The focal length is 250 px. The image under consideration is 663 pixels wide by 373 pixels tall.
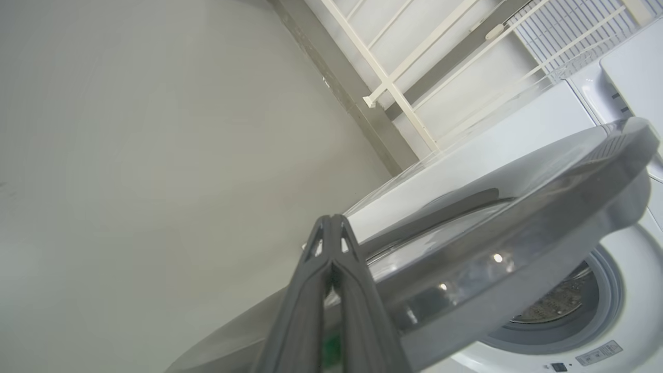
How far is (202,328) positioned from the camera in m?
0.546

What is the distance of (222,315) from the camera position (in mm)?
589

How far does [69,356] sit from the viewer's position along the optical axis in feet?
1.248
